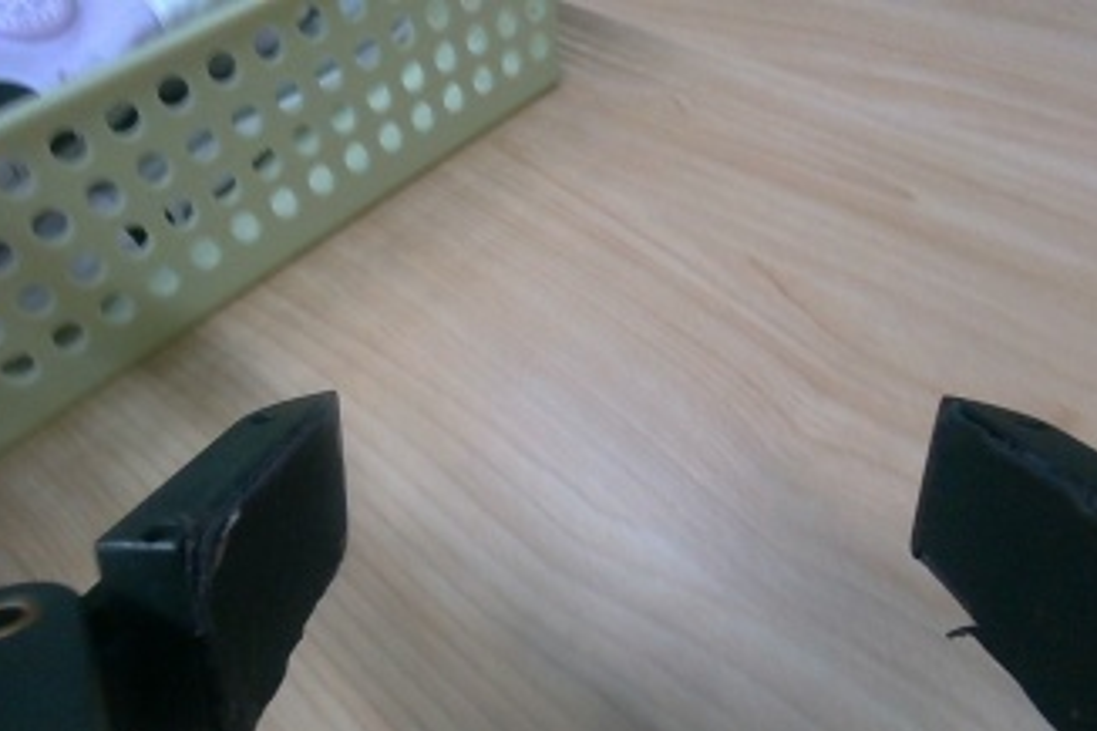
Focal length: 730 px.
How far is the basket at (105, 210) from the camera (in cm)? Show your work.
Real span ≈ 7.4 cm
Edges: (96, 74), (238, 291)
Span in the image = sqrt((238 - 96)^2 + (291 - 74)^2) = 259 px
Distance from the camera = focal length * real span / span in the image = 730 * 7.4 / 259 = 20.9 cm
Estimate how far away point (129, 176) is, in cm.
19.6
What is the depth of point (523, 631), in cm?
16.7
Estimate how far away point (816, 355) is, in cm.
20.7
